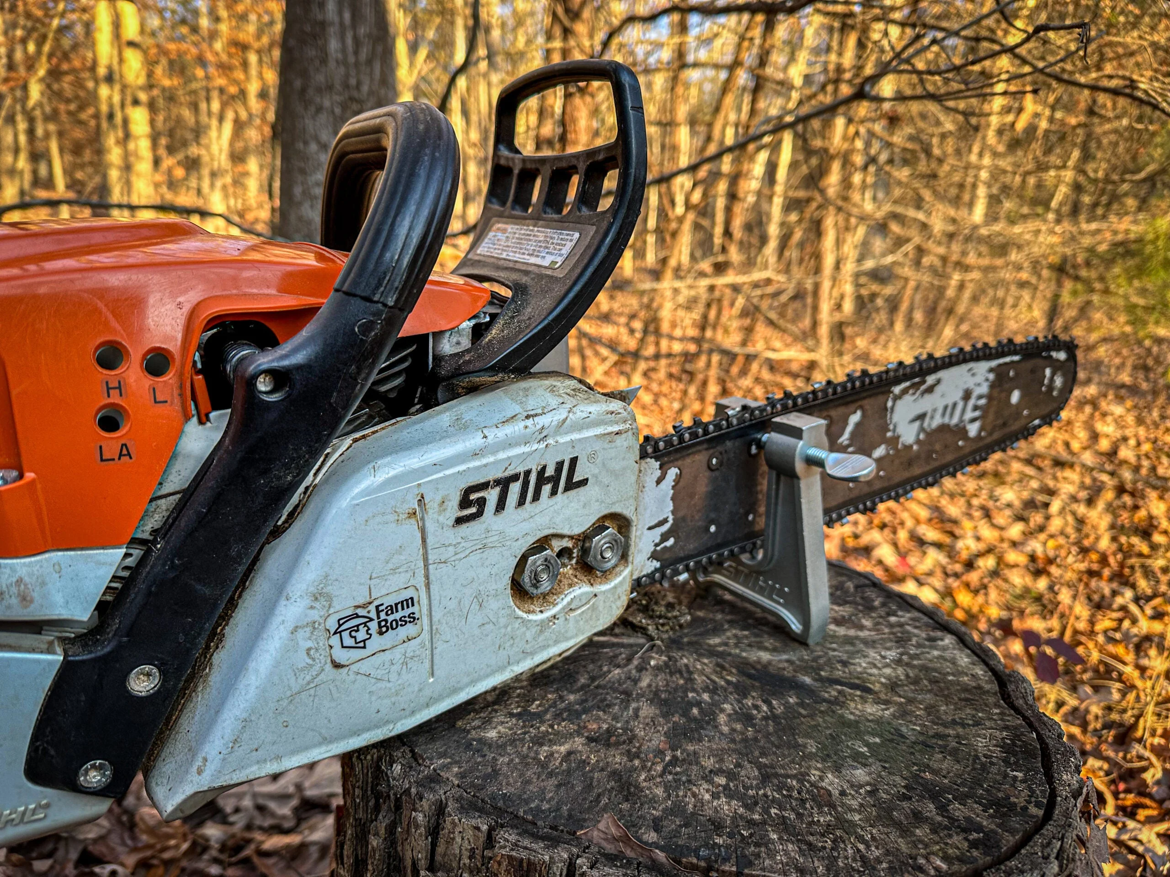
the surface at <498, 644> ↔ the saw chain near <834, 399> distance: 23.4 cm.
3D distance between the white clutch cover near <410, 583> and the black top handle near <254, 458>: 7.5 cm.
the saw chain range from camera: 49.7 cm.
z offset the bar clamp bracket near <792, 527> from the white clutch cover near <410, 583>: 12.7 cm.
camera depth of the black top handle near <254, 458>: 32.4 cm.
